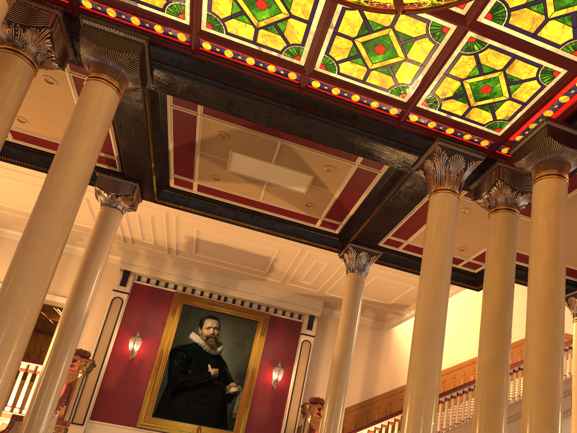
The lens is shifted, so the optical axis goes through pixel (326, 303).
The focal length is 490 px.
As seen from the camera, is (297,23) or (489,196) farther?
(489,196)

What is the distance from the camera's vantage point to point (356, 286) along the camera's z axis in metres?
8.65

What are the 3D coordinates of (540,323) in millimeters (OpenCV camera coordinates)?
(2046, 192, 4699)

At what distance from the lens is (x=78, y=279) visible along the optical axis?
291 inches

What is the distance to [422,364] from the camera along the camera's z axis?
16.8ft

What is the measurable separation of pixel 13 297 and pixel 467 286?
788 centimetres

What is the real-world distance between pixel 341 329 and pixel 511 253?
342 centimetres

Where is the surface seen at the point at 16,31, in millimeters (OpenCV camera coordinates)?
(-3050, -2638, 4745)

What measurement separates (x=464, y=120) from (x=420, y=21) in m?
1.46

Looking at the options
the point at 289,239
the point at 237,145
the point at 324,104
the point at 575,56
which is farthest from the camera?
the point at 289,239

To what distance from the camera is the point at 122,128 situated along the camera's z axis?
6.59m

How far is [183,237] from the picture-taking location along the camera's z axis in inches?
424

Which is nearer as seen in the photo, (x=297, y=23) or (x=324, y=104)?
(x=297, y=23)

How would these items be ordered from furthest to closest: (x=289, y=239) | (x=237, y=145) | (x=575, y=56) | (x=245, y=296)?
(x=245, y=296), (x=289, y=239), (x=237, y=145), (x=575, y=56)

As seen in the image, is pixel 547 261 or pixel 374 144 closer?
pixel 547 261

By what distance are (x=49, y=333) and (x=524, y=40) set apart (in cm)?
1637

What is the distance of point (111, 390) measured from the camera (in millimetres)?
11633

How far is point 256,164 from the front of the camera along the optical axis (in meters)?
7.43

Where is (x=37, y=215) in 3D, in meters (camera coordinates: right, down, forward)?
(-2.62, -0.80, 4.42)

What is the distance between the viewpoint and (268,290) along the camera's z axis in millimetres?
12949

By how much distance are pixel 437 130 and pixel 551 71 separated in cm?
144

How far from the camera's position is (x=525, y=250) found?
859cm

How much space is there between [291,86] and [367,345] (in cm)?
926
